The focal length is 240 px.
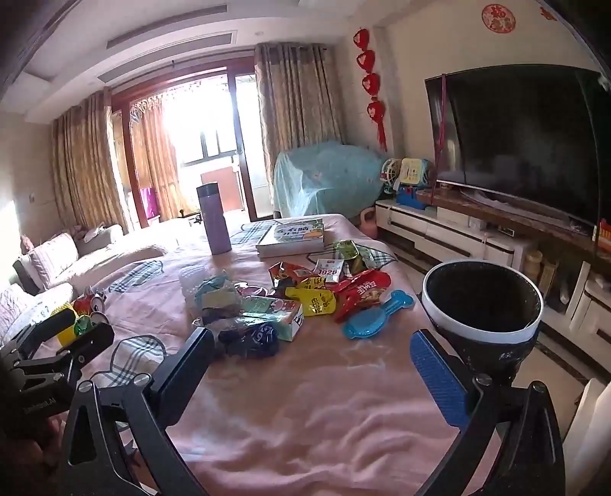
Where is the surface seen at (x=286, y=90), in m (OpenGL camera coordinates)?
(-0.259, 1.910, -2.104)

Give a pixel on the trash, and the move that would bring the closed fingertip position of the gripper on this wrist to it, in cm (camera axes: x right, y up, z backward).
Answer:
(304, 293), offset (-0.8, -0.8, -19.1)

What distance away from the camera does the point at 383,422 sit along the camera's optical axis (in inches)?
6.57

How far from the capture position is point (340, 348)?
10.41 inches

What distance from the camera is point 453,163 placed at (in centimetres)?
117.9

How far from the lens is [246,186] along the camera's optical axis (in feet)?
8.376

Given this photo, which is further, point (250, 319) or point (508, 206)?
point (508, 206)

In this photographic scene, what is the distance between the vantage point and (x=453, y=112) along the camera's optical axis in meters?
1.001

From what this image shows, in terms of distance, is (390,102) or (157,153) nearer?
(390,102)

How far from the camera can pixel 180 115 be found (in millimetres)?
2777

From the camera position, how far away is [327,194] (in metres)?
1.695

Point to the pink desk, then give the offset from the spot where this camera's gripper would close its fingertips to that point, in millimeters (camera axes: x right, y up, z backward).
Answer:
(306, 412), offset (-5, -106, -60)

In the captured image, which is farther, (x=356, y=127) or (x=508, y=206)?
(x=356, y=127)

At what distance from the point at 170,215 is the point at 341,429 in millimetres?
4078

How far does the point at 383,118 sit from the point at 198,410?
2168 mm

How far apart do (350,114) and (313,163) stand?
96.6cm

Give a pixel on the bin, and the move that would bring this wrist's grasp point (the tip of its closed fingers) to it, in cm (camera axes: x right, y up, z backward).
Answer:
[482, 301], offset (31.3, -3.7, -21.2)

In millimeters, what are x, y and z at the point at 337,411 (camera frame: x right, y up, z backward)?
(26, -140, -188)

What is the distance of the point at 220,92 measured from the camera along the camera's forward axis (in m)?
2.719

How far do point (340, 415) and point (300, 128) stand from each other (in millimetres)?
2717
